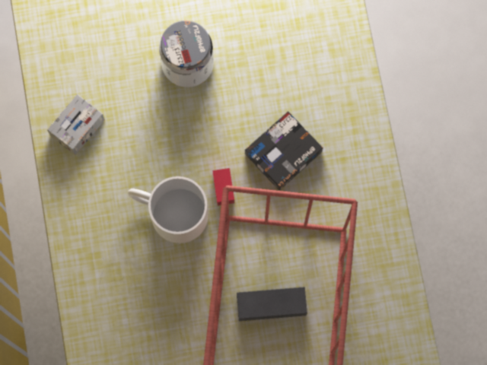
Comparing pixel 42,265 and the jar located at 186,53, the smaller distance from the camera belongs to the jar located at 186,53.
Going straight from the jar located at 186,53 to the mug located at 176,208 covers 0.23 m.
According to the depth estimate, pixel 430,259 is 2.79 m from the camera.
